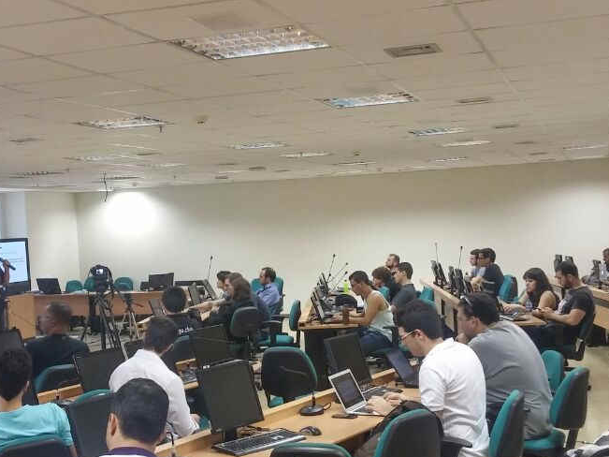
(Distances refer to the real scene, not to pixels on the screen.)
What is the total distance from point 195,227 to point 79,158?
26.3 ft

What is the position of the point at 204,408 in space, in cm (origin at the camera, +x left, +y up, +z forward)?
(56, -100, 481)

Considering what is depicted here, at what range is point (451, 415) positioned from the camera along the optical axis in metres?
4.58

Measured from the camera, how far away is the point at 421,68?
6.13 meters

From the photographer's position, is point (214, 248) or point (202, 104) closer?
point (202, 104)

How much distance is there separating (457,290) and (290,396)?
5851 millimetres

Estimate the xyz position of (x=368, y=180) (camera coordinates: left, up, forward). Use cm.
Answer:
(-126, 96, 1809)

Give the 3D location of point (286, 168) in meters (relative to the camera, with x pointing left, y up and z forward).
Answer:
(0.32, 1.02, 15.14)

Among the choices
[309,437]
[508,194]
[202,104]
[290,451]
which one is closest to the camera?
[290,451]

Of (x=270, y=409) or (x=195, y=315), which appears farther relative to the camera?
(x=195, y=315)

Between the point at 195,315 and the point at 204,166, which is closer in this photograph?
the point at 195,315

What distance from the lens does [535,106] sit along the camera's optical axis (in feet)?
28.2

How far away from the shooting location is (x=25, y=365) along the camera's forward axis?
3830 mm

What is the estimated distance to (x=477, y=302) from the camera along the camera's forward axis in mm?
5410

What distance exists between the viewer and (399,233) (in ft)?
58.9

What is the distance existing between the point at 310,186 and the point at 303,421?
1351 cm

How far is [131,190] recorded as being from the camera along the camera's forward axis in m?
19.3

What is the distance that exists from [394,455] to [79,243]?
16857mm

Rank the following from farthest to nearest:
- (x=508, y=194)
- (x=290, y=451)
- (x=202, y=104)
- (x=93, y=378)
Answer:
(x=508, y=194)
(x=202, y=104)
(x=93, y=378)
(x=290, y=451)

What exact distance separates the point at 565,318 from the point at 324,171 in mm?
8232

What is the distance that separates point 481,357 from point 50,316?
10.7ft

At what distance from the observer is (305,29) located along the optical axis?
4762 mm

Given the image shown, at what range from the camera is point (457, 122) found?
9.60 meters
